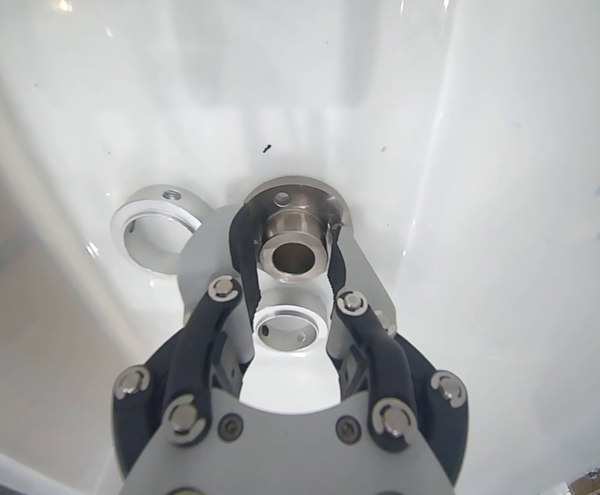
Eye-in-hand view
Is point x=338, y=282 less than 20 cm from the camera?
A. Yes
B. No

A

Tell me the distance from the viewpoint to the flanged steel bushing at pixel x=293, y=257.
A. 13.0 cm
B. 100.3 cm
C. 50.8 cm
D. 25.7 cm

A

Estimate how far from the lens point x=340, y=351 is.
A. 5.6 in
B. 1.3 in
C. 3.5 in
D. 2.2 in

C

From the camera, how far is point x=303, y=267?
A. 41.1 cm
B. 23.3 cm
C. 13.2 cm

C

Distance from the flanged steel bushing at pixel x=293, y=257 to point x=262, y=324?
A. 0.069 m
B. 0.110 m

A

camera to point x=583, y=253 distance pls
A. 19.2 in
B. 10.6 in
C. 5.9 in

C

